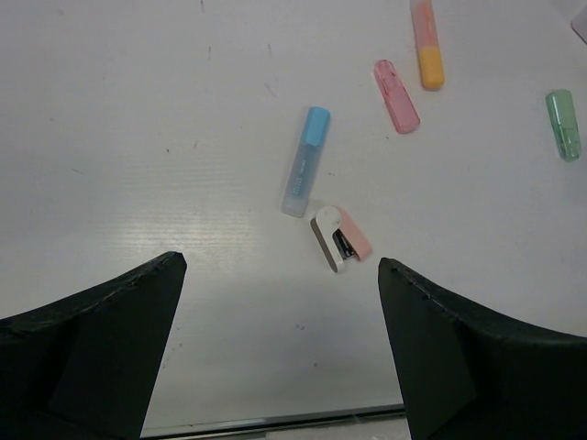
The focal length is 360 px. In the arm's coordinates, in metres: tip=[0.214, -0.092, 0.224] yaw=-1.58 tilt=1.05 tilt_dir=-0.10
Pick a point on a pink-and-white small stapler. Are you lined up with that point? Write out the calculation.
Pink-and-white small stapler: at (341, 240)
Where the gripper would land if lowered straight down: (252, 274)
Offset right in the image: about 0.084 m
Offset up in the image: about 0.034 m
Image right, in the arm's axes = (cos(yaw), sin(yaw)) = (cos(-1.58), sin(-1.58)) = (-0.009, -1.000)
Image up, in the arm's axes = (-sin(yaw), cos(yaw)) = (1.000, -0.009)
Move = offset right * image right + offset up * image up = 0.084 * (-0.009, -1.000) + 0.034 * (1.000, -0.009) = (0.033, -0.084) m
Goal = tip + move = (0.214, -0.092) + (0.033, -0.084) = (0.247, -0.176) m
Length of the move = sqrt(0.033^2 + (-0.084)^2) = 0.090 m
Lined up (within 0.02 m)? 0.090 >= 0.02, so no
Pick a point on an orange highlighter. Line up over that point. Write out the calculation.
Orange highlighter: at (423, 14)
Where the gripper would land if lowered straight down: (252, 274)
Offset right in the image: about 0.183 m
Offset up in the image: about 0.295 m
Image right, in the arm's axes = (cos(yaw), sin(yaw)) = (cos(-1.58), sin(-1.58)) = (-0.009, -1.000)
Image up, in the arm's axes = (-sin(yaw), cos(yaw)) = (1.000, -0.009)
Move = offset right * image right + offset up * image up = 0.183 * (-0.009, -1.000) + 0.295 * (1.000, -0.009) = (0.293, -0.186) m
Goal = tip + move = (0.214, -0.092) + (0.293, -0.186) = (0.507, -0.278) m
Length of the move = sqrt(0.293^2 + (-0.186)^2) = 0.347 m
Lined up before moving (within 0.02 m)? 0.347 >= 0.02, so no
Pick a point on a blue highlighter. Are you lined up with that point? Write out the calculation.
Blue highlighter: at (304, 169)
Where the gripper would land if lowered straight down: (252, 274)
Offset right in the image: about 0.049 m
Offset up in the image: about 0.106 m
Image right, in the arm's axes = (cos(yaw), sin(yaw)) = (cos(-1.58), sin(-1.58)) = (-0.009, -1.000)
Image up, in the arm's axes = (-sin(yaw), cos(yaw)) = (1.000, -0.009)
Move = offset right * image right + offset up * image up = 0.049 * (-0.009, -1.000) + 0.106 * (1.000, -0.009) = (0.106, -0.050) m
Goal = tip + move = (0.214, -0.092) + (0.106, -0.050) = (0.320, -0.142) m
Length of the move = sqrt(0.106^2 + (-0.050)^2) = 0.117 m
Lined up (within 0.02 m)? 0.117 >= 0.02, so no
